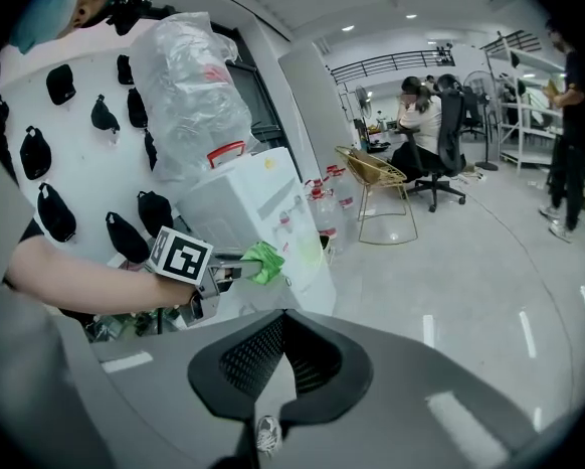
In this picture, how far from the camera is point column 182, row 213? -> 393 mm.
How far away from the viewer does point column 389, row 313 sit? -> 664 mm.
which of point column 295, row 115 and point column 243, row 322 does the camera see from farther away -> Point column 295, row 115.
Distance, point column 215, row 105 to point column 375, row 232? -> 1304 mm.
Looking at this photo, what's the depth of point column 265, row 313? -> 96 mm.
